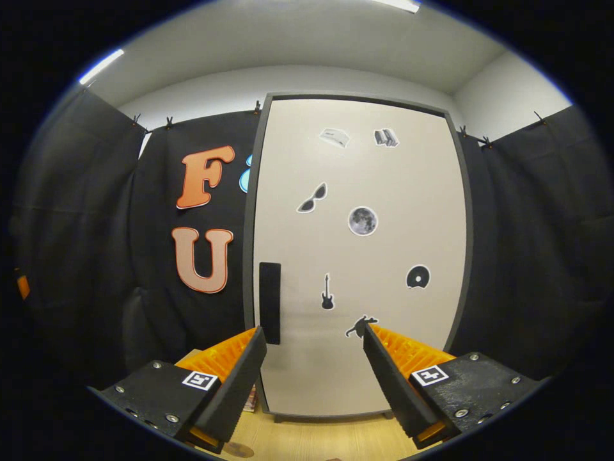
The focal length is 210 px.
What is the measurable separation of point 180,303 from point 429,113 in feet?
4.096

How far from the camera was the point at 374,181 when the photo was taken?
0.987ft

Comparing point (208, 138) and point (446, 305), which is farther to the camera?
point (208, 138)

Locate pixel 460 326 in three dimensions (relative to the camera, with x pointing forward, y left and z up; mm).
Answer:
(773, -838, -589)

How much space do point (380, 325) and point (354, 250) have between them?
0.488 feet

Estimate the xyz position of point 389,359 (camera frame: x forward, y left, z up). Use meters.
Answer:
(0.089, -0.047, -0.084)

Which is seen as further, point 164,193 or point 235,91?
point 235,91

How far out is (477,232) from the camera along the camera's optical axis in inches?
32.02

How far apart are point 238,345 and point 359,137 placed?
358 mm

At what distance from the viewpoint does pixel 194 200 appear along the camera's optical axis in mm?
872

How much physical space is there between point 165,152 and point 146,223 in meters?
0.465

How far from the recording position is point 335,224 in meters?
0.300

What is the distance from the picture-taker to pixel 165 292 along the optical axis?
0.802 meters

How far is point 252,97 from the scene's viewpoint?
1.396 m

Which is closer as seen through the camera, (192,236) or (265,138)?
(265,138)

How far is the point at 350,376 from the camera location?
0.281m

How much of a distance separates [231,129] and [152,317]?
1.111m

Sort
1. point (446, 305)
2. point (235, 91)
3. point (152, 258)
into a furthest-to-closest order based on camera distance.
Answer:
point (235, 91)
point (152, 258)
point (446, 305)

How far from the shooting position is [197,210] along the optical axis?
0.872m

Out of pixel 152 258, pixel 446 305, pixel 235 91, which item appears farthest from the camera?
pixel 235 91

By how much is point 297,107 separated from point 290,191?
19.4cm

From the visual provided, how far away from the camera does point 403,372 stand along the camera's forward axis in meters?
0.074

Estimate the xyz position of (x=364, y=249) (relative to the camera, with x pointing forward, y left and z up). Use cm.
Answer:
(29.5, -8.6, -3.2)
